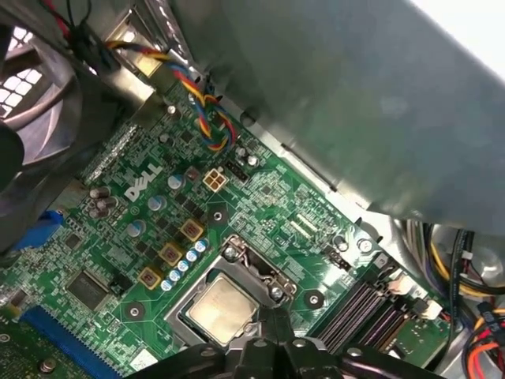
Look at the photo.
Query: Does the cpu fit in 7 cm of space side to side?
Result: yes
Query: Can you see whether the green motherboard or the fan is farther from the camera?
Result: green motherboard
